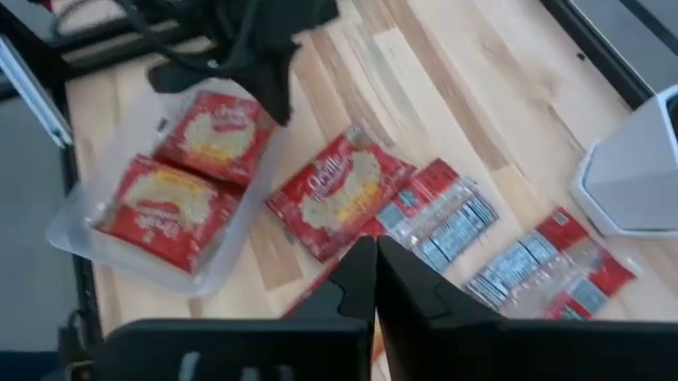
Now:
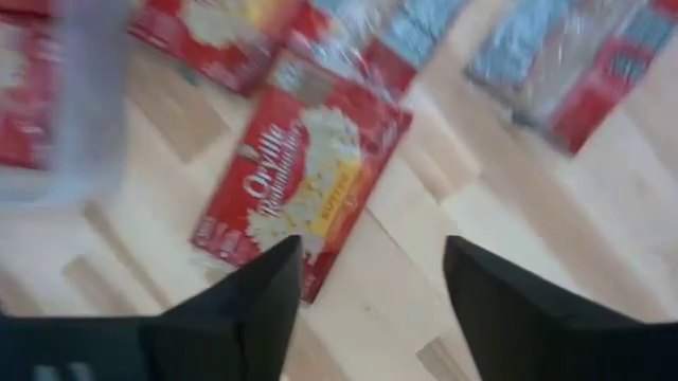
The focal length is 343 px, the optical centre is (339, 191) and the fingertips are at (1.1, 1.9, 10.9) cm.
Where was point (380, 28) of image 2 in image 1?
[415, 245]
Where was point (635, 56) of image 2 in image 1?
[578, 310]
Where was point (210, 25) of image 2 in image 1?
[313, 215]
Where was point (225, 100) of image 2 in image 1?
[306, 258]
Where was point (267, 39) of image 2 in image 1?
[345, 233]
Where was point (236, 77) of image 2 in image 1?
[319, 248]
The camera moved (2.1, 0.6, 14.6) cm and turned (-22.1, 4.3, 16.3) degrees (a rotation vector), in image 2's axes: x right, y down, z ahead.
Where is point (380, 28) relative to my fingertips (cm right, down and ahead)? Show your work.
Match in image 1: (415, 245)
Lens distortion: small
With the camera's turn undone = (415, 245) rotated by (22.1, -4.3, -16.3) degrees = (383, 92)
Shift in y = 92 - 28 = 64 px
Pixels from centre = 92 - 191 = -99 px
Depth = (focal length * move down - pixels from centre * move ahead) / shift = (343 * 0.6 - (-99) * 14.6) / 64 = (205.8 - (-1445.4)) / 64 = 1651.2 / 64 = 25.8 cm
Right of the camera ~ 3.1 cm
Down from the camera ~ -12.5 cm
From the fingertips = (right, down, depth) - fingertips = (3.1, -12.5, 25.8) - (1.1, 1.9, 10.9) = (2.0, -14.4, 14.9) cm
Between the fingers? no
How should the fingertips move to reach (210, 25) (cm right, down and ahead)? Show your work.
Match in image 1: (313, 215)
Lens distortion: small
With the camera's turn undone = (313, 215) rotated by (22.1, -4.3, -16.3) degrees = (274, 91)
Shift in y = 91 - 25 = 66 px
Pixels from centre = 91 - 191 = -100 px
Depth = (focal length * move down - pixels from centre * move ahead) / shift = (343 * 0.6 - (-100) * 14.6) / 66 = (205.8 - (-1460)) / 66 = 1665.8 / 66 = 25.2 cm
Right of the camera ~ -9.6 cm
Down from the camera ~ -12.4 cm
From the fingertips = (right, down, depth) - fingertips = (-9.6, -12.4, 25.2) - (1.1, 1.9, 10.9) = (-10.7, -14.3, 14.3) cm
Between the fingers? no
